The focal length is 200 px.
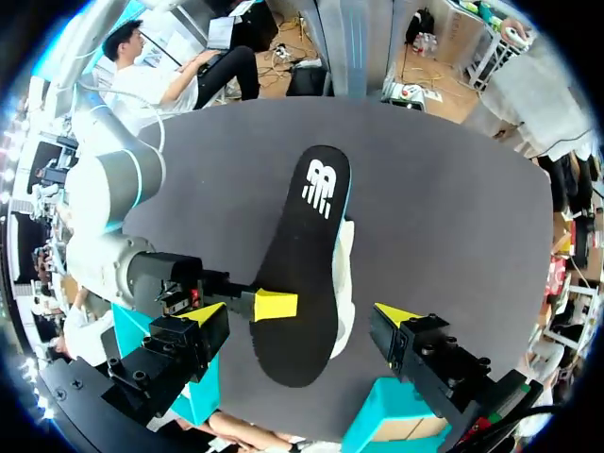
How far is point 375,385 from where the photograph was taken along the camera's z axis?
0.334 m

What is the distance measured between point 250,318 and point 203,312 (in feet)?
0.257

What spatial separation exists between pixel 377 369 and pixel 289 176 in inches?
19.05

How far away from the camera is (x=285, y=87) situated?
50.18 inches

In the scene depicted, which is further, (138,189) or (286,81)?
(286,81)

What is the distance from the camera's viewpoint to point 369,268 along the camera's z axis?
375mm

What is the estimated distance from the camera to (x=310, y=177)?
0.634 ft

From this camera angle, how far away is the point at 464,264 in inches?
12.78

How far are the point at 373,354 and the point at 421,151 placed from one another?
1.511 feet

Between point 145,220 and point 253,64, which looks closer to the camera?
point 145,220

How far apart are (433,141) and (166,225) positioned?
0.747 m

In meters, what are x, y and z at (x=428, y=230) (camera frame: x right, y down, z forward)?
(0.264, 0.000, 0.350)

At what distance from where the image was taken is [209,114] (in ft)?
1.620

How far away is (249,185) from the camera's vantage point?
442 millimetres

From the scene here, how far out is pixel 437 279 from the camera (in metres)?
0.339

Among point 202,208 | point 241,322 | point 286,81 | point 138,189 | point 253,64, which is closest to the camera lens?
point 138,189

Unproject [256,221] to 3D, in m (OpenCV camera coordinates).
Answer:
(-0.097, -0.021, 0.433)

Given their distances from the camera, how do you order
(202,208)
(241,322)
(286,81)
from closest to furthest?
(241,322)
(202,208)
(286,81)

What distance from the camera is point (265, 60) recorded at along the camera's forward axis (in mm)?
1349

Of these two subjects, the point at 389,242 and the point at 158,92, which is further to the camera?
the point at 158,92

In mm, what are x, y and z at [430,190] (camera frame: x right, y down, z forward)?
(276, -86, 352)

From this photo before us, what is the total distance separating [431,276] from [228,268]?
45.2 cm

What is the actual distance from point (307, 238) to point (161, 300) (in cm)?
13.7
